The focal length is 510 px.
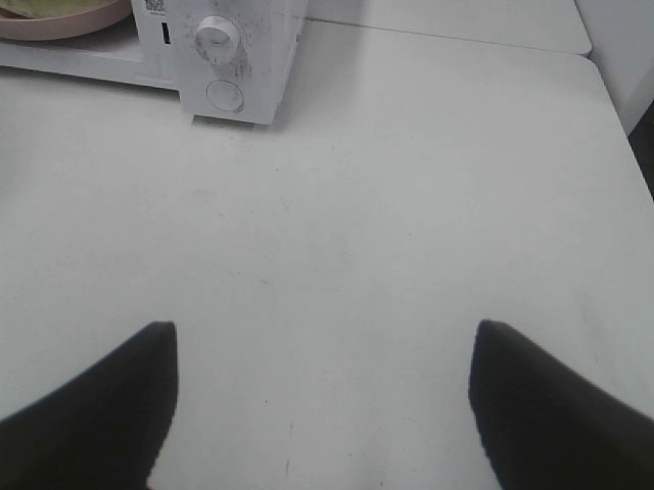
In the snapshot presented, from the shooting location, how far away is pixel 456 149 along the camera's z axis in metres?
0.54

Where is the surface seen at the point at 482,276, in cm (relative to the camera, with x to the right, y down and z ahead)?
(13.4, 4.3, 44.0)

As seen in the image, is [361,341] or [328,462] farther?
[361,341]

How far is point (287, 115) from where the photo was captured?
0.56m

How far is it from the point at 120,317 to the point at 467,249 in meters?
0.29

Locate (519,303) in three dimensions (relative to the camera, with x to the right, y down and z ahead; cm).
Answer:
(15.9, 6.5, 42.5)

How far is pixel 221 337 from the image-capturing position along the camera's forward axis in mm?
386

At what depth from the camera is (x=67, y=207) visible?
0.46 m

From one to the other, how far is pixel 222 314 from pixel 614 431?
348mm

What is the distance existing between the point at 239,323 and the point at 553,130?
1.354ft

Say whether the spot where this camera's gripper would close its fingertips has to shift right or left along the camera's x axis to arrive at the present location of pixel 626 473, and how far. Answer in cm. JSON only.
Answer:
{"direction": "right", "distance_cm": 3.8}

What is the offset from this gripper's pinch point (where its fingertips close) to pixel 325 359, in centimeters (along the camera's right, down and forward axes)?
(-0.1, 6.9, 26.0)

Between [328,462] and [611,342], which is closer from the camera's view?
[328,462]

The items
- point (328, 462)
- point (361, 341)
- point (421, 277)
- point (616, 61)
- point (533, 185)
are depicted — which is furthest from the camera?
point (616, 61)

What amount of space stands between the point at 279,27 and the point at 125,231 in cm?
22.9

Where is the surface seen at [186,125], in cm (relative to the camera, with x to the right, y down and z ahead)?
(-14.7, -10.5, 53.5)

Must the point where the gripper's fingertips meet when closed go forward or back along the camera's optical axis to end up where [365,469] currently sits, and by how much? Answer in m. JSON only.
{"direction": "forward", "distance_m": 0.216}

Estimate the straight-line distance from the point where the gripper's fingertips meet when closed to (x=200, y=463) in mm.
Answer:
257

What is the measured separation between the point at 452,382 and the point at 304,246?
16.3cm

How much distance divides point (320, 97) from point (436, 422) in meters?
0.37

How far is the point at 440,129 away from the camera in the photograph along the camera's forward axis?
56.2 centimetres

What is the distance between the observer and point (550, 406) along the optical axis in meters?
0.09

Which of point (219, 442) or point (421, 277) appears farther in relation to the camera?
point (421, 277)

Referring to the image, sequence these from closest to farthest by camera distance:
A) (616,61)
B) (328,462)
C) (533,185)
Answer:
(328,462), (533,185), (616,61)

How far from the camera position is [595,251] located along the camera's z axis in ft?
1.53

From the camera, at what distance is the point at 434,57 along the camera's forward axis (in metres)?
0.65

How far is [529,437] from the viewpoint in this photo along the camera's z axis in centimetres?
9.4
